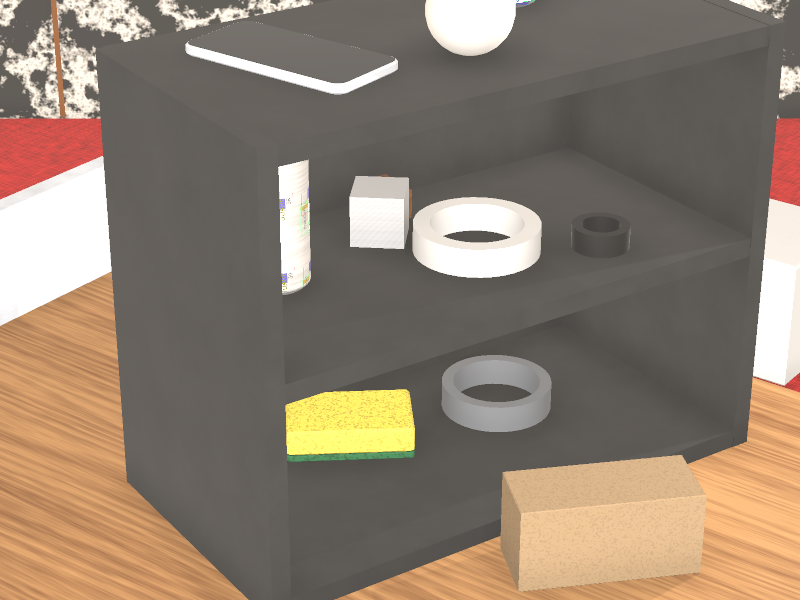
Give me the direct distance from the phone seen at <292, 57> to the cube seen at <379, 212>.
(1) 0.2 m (2) 0.3 m (3) 0.5 m

(1) 0.2 m

distance camera the cube seen at <379, 212>
(1) 1.0 m (2) 1.5 m (3) 0.7 m (4) 2.4 m

(2) 1.5 m

distance camera the spot at <768, 295>
(1) 3.0 m (2) 1.7 m

(1) 3.0 m

Less than 0.6 m between the lens and the phone seen at <292, 57>?
(1) No (2) Yes

(1) No

